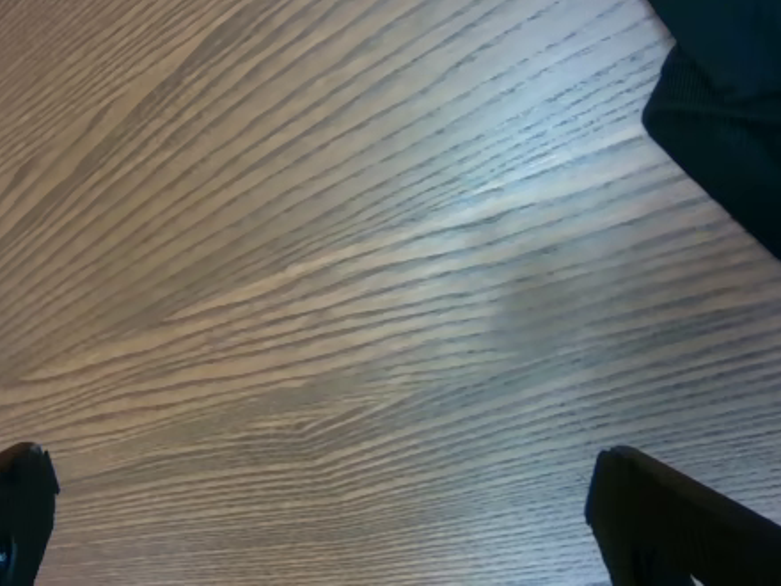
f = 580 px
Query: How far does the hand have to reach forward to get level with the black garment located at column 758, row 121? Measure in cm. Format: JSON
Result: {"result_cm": 10.9}
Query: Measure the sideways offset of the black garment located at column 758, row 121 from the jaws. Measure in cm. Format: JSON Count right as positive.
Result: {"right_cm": 13.5}
